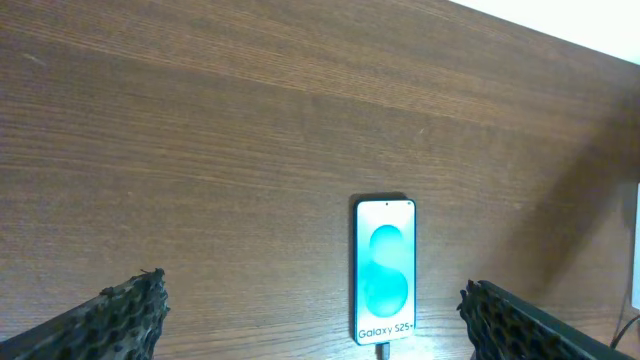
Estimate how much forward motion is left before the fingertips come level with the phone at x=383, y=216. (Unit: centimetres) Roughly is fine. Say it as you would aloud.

twenty-three centimetres

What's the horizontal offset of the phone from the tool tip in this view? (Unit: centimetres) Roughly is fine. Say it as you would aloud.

seven centimetres right

